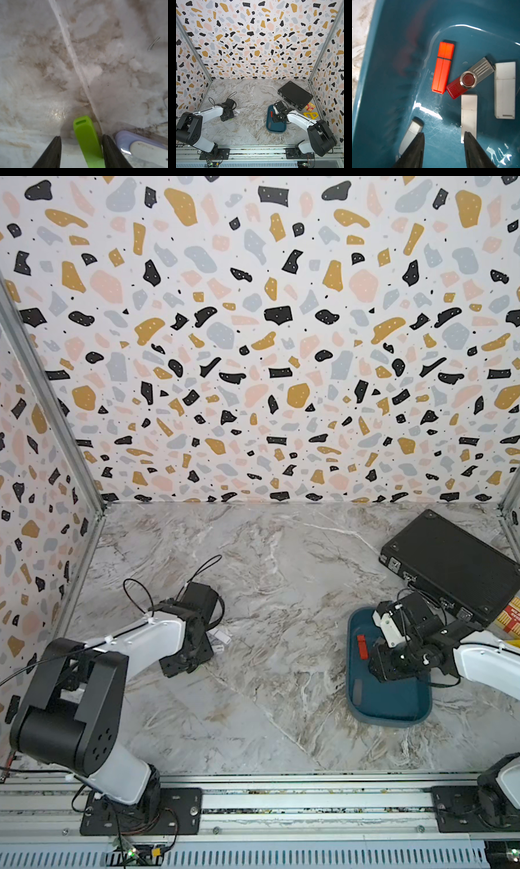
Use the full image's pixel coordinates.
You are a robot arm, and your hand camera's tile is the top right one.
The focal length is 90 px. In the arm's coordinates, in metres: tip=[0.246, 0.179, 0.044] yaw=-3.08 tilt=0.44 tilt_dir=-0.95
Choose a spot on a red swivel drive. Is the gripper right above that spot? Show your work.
Red swivel drive: at (469, 78)
Spot straight below the gripper: (450, 123)
Error right in the picture ≈ 0.021 m
Error up in the picture ≈ 0.055 m
Picture right, in the arm's axes = (cos(yaw), sin(yaw)) = (cos(-3.08), sin(-3.08)) = (-0.998, -0.062)
Picture up, in the arm's axes = (-sin(yaw), cos(yaw)) = (0.062, -0.998)
Move = error right × picture right + error up × picture up = 0.021 × (-0.998, -0.062) + 0.055 × (0.062, -0.998) = (-0.018, -0.056) m
Goal = tip + move = (0.246, 0.179) + (-0.018, -0.056) = (0.228, 0.123) m
Length of the move = √((-0.018)² + (-0.056)²) = 0.059 m
Lined up (within 0.02 m)? 0.059 ≥ 0.02, so no
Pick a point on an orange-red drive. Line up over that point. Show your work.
Orange-red drive: at (442, 68)
Spot straight below the gripper: (450, 123)
Error right in the picture ≈ -0.008 m
Error up in the picture ≈ 0.066 m
Picture right, in the arm's axes = (cos(yaw), sin(yaw)) = (cos(-3.08), sin(-3.08)) = (-0.998, -0.062)
Picture up, in the arm's axes = (-sin(yaw), cos(yaw)) = (0.062, -0.998)
Move = error right × picture right + error up × picture up = -0.008 × (-0.998, -0.062) + 0.066 × (0.062, -0.998) = (0.012, -0.065) m
Goal = tip + move = (0.246, 0.179) + (0.012, -0.065) = (0.258, 0.114) m
Length of the move = √(0.012² + (-0.065)²) = 0.066 m
Lined up already (within 0.02 m)? 0.066 ≥ 0.02, so no
